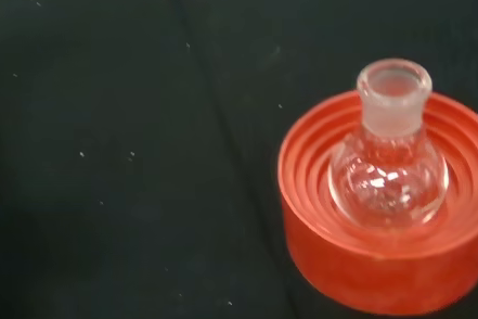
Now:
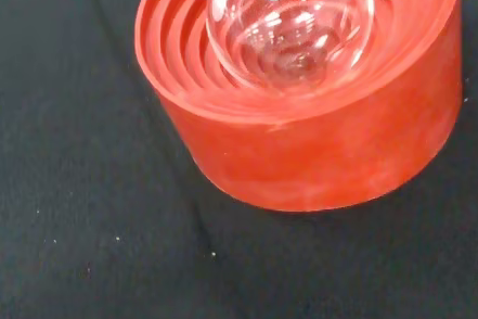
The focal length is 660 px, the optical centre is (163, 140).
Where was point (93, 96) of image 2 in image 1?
[214, 190]
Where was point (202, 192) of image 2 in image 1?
[295, 283]
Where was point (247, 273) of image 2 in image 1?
out of view
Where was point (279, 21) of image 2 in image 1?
[383, 185]
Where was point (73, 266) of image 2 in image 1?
[194, 317]
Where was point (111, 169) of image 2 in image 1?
[226, 250]
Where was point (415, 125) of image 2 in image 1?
[462, 273]
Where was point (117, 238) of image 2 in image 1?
[230, 303]
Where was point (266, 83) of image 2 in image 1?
[364, 221]
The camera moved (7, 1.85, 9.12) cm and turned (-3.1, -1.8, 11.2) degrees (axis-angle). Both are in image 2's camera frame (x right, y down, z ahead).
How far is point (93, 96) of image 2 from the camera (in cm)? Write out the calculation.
Same point in image 1: (214, 190)
Lens distortion: small
With the camera's turn undone = (214, 190) rotated by (3.1, 1.8, -11.2) degrees = (240, 142)
Parallax in x = 240 - 93 = 147 px
Pixels from centre = 240 - 163 = 77 px
Depth = (focal length * move right - pixels from centre * move ahead) / parallax = (660 * 7 - 77 * 9.12) / 147 = (4620 - 702.24) / 147 = 3917.76 / 147 = 26.7 cm
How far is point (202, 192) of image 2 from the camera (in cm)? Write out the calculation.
Same point in image 1: (295, 283)
Lens distortion: small
With the camera's turn undone = (295, 283) rotated by (3.1, 1.8, -11.2) degrees = (337, 217)
Parallax in x = 337 - 202 = 135 px
Pixels from centre = 337 - 163 = 174 px
Depth = (focal length * move right - pixels from centre * move ahead) / parallax = (660 * 7 - 174 * 9.12) / 135 = (4620 - 1586.88) / 135 = 3033.12 / 135 = 22.5 cm
